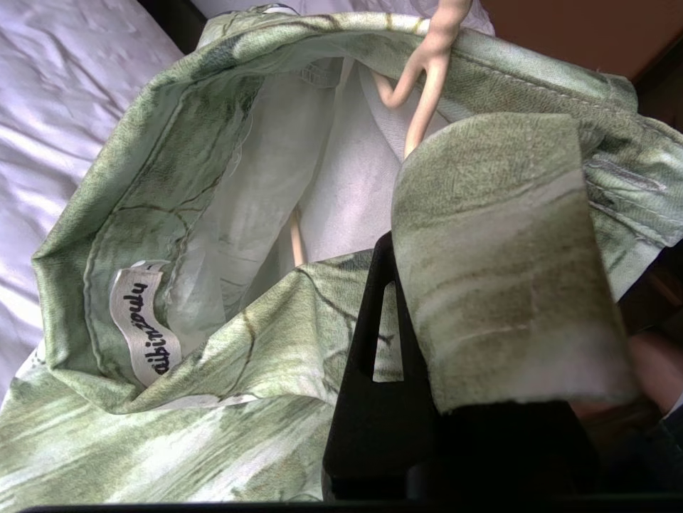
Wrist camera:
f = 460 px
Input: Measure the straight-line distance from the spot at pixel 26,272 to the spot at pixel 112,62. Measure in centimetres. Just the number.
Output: 39.9
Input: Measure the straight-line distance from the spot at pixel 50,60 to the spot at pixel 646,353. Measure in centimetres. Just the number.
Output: 133.3
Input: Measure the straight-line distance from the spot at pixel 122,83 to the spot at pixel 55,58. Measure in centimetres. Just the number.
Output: 8.2
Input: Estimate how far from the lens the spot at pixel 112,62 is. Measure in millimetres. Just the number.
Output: 707
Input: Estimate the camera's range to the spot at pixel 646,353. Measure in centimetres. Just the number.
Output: 108.2
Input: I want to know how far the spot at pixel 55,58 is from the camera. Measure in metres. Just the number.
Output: 0.653
